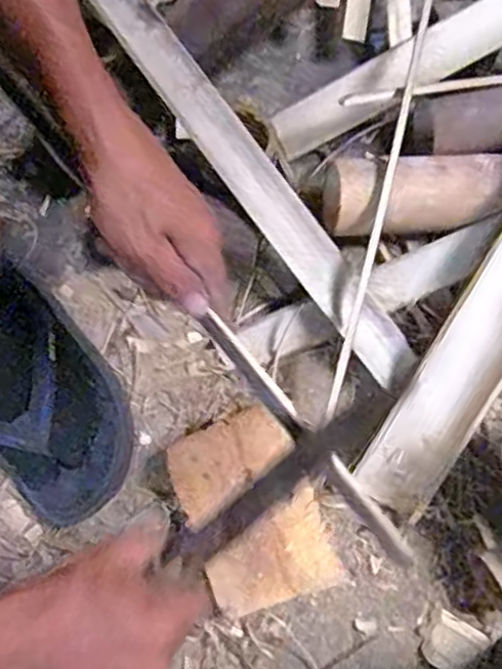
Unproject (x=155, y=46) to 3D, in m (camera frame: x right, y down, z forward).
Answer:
(-0.084, -0.252, 0.597)

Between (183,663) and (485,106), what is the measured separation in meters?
0.576

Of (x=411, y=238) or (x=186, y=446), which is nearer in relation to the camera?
(x=186, y=446)

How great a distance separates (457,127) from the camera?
0.663 m

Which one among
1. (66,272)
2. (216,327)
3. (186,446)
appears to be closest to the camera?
(216,327)

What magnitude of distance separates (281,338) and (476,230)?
0.203 meters

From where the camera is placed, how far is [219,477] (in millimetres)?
594

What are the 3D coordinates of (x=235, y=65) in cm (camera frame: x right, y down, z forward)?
(-1.8, -28.6, 72.9)

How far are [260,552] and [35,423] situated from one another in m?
0.228

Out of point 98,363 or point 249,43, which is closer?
point 98,363

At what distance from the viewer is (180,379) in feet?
2.148

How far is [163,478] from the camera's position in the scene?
0.636 m

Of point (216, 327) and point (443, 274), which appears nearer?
point (216, 327)

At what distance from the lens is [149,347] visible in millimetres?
662

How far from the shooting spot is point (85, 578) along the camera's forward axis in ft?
1.284

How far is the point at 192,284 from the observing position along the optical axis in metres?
0.435

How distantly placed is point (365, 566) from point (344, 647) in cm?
7.2

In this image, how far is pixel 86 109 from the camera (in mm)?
392

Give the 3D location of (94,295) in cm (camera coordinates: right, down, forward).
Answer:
(-15.6, -3.9, 67.1)

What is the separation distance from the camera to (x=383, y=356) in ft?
2.074

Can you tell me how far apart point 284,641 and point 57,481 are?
0.245 meters

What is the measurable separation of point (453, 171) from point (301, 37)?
0.223 m

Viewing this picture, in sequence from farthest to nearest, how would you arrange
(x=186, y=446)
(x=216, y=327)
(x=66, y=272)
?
(x=66, y=272)
(x=186, y=446)
(x=216, y=327)
